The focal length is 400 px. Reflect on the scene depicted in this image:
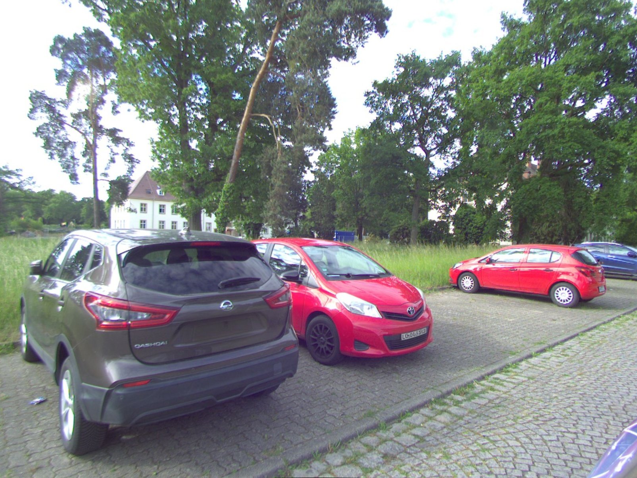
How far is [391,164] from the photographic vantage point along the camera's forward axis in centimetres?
3422

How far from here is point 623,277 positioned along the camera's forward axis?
17.2m

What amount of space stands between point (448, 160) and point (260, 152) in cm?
1583

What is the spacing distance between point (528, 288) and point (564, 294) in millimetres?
866

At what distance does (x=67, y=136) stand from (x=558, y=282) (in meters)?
44.4

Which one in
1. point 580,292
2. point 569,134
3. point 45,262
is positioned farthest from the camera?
point 569,134

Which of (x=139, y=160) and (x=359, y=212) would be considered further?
(x=359, y=212)

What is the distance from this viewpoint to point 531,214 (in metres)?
35.8

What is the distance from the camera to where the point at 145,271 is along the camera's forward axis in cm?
338

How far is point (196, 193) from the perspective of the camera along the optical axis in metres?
31.1

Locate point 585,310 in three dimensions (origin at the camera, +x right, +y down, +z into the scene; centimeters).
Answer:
(616, 157, 912)

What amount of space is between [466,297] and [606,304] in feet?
11.2

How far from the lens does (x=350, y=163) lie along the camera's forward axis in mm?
53706

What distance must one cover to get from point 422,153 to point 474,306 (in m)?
26.3

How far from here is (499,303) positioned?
960 cm

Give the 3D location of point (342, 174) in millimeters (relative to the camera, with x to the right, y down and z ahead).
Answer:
(3373, -8579, 54175)

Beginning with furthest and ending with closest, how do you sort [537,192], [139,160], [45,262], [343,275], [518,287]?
[139,160], [537,192], [518,287], [343,275], [45,262]

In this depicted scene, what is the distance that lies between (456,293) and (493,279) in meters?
1.08

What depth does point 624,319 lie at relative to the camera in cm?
812

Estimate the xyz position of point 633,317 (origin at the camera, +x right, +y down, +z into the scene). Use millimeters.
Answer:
(6727, 1604, 8443)

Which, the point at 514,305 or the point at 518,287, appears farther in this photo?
the point at 518,287

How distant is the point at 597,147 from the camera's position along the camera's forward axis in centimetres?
3305
